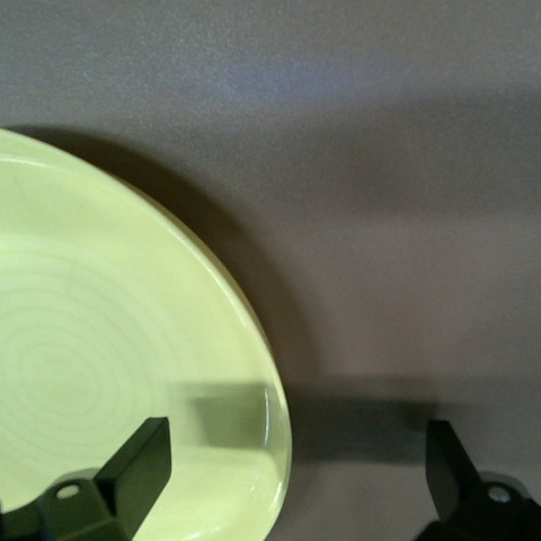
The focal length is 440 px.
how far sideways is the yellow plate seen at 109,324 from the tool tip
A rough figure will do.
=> Left 6 cm
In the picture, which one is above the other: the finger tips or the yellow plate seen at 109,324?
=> The yellow plate seen at 109,324
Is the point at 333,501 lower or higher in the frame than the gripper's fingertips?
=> Lower
